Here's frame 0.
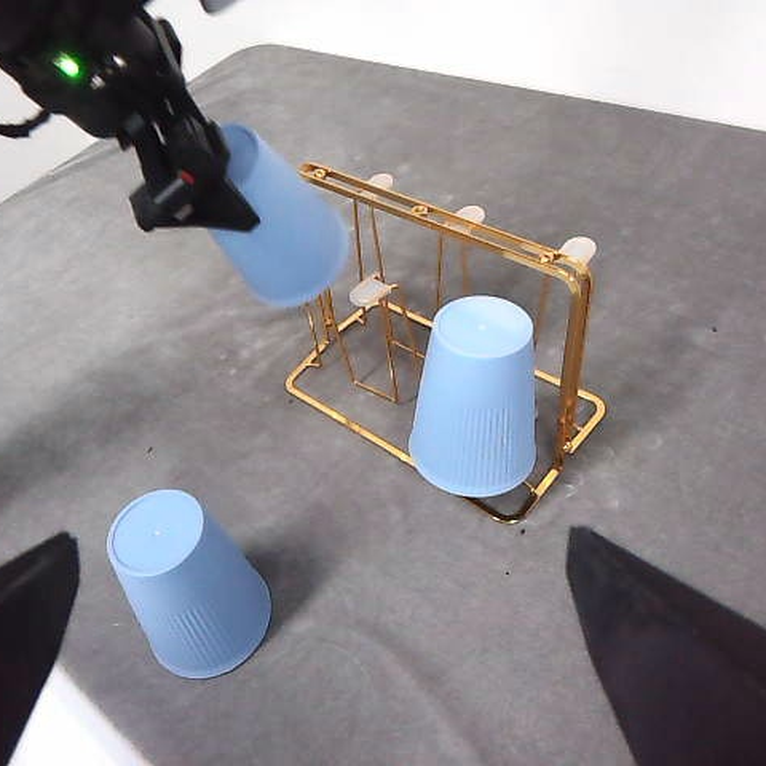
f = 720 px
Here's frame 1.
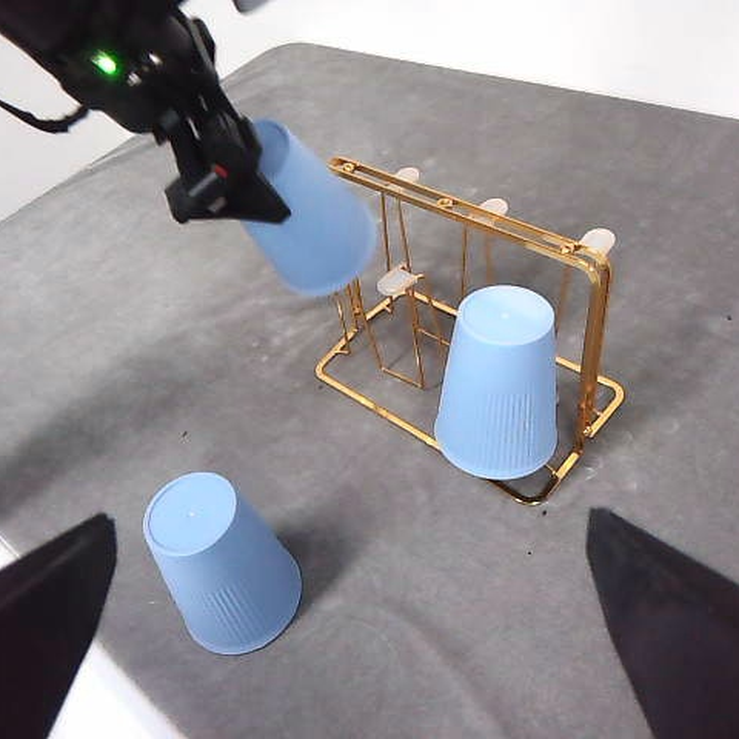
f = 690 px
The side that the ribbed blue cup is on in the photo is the left.
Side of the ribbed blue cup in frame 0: left.
